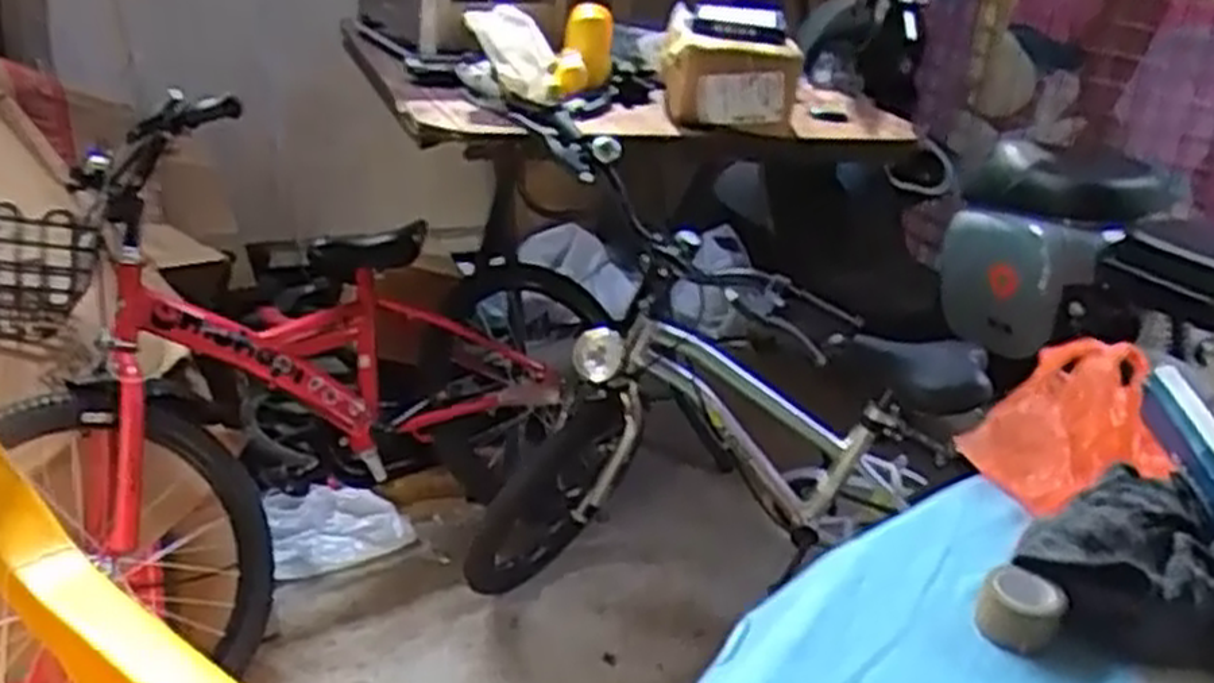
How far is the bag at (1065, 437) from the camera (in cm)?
63.8
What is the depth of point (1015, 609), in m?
0.49
